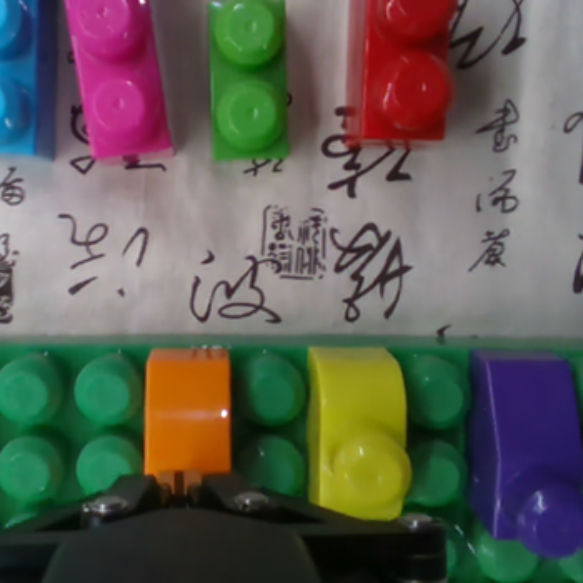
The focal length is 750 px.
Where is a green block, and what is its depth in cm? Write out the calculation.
Location: (249, 72)
Edges: (210, 78), (285, 75)
Apparent span = sqrt((285 - 210)^2 + (78 - 75)^2) = 75 px
Physical span: about 2.9 cm
Depth = focal length * physical span / apparent span = 750 * 2.9 / 75 = 29.0 cm
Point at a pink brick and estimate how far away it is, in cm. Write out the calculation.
Location: (109, 9)
Edges: (78, 75), (157, 62)
Apparent span = sqrt((157 - 78)^2 + (75 - 62)^2) = 80 px
Physical span: about 3.0 cm
Depth = focal length * physical span / apparent span = 750 * 3.0 / 80 = 28.1 cm
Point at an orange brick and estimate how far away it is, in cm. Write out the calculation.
Location: (185, 397)
Edges: (145, 411), (230, 411)
Apparent span = 230 - 145 = 85 px
Physical span: about 3.2 cm
Depth = focal length * physical span / apparent span = 750 * 3.2 / 85 = 28.2 cm
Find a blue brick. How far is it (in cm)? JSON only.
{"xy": [0, 14], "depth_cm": 26.2}
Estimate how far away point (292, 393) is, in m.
0.288
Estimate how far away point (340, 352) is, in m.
0.294
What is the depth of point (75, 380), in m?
0.305
